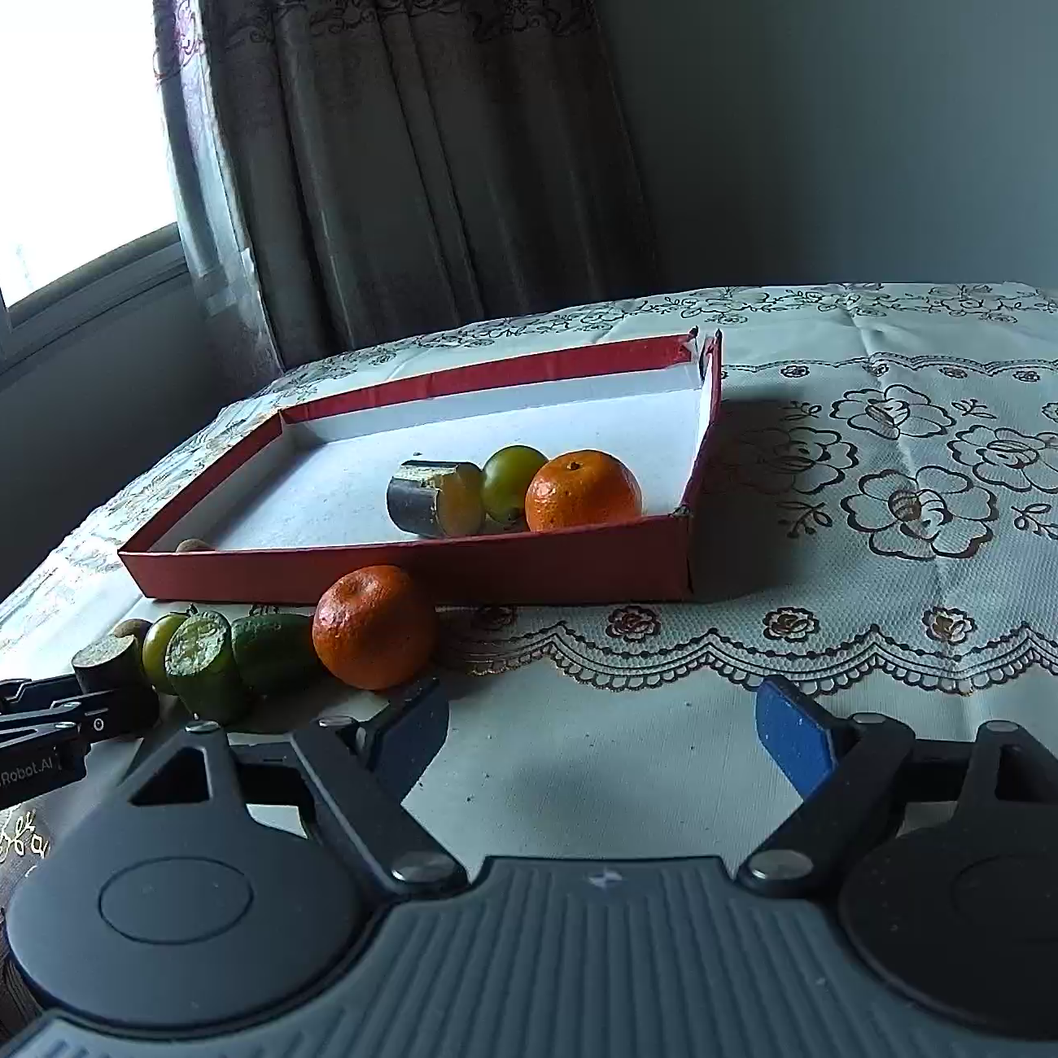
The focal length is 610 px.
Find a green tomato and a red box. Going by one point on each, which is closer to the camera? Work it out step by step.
Green tomato: at (507, 475), depth ≈ 25.1 cm
Red box: at (285, 490), depth ≈ 35.8 cm
Depths: 25.1 < 35.8
Closer to the camera: green tomato
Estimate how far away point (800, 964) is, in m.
0.042
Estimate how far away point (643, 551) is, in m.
0.197
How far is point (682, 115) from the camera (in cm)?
102.4
